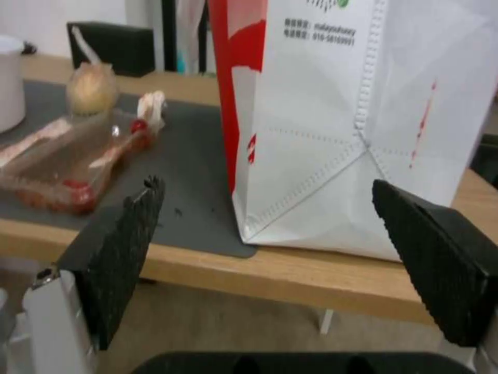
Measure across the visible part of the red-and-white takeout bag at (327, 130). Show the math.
Real span ~ 24.2 cm
Edge pixels: (223, 130), (481, 130)
Span in the image = 481 - 223 = 258 px
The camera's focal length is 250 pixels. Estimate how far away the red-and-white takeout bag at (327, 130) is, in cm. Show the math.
Distance = focal length * real span / span in the image = 250 * 24.2 / 258 = 23.4 cm
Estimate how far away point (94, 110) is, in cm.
48.1
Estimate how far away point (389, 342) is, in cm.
112.3
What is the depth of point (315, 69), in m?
0.214
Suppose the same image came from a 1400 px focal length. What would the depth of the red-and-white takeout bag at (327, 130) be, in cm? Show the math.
Distance = focal length * real span / span in the image = 1400 * 24.2 / 258 = 131.3 cm
